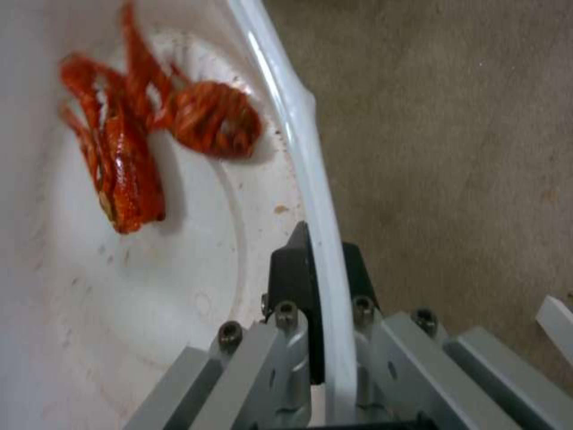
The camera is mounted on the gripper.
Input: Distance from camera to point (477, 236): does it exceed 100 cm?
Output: nope
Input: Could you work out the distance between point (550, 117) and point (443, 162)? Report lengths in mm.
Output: 197 mm
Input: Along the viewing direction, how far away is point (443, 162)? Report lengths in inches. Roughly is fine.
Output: 26 in
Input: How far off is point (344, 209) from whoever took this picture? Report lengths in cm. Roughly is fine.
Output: 73 cm
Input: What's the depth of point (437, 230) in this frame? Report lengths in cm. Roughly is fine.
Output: 67 cm
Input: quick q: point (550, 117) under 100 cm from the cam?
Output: yep
